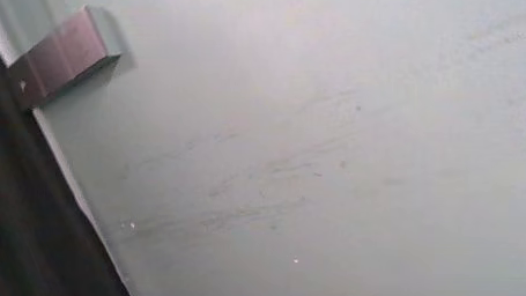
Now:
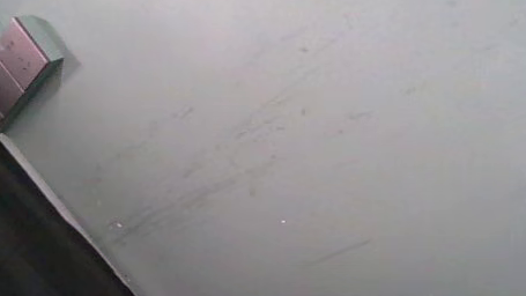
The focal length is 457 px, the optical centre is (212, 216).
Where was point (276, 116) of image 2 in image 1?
[315, 162]
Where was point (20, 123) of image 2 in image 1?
[60, 105]
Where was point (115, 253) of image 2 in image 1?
[119, 251]
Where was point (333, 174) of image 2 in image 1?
[355, 229]
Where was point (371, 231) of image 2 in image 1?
[378, 292]
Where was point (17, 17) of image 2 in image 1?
[87, 7]
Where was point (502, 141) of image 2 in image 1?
[524, 239]
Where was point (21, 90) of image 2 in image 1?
[71, 76]
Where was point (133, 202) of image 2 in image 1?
[152, 208]
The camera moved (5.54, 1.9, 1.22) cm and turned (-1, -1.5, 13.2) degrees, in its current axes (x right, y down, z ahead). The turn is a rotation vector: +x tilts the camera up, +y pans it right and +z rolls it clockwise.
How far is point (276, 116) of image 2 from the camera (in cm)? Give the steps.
Same point in image 1: (315, 162)
Lens distortion: small
Corrected for the turn = (315, 162) rotated by (1, 1.5, -13.2) degrees = (312, 130)
Shift in x = 312 - 276 = 36 px
Pixels from centre = 312 - 212 = 100 px
Depth = (focal length * move right - pixels from centre * move ahead) / shift = (457 * 5.54 - 100 * 1.22) / 36 = (2531.78 - 122) / 36 = 2409.78 / 36 = 66.9 cm
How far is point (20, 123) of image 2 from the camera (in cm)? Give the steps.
Same point in image 1: (60, 105)
Lens distortion: small
Corrected for the turn = (60, 105) rotated by (1, 1.5, -13.2) degrees = (51, 134)
Shift in x = 51 - 20 = 31 px
Pixels from centre = 51 - 212 = -161 px
Depth = (focal length * move right - pixels from centre * move ahead) / shift = (457 * 5.54 - (-161) * 1.22) / 31 = (2531.78 - (-196.42)) / 31 = 2728.2 / 31 = 88.0 cm
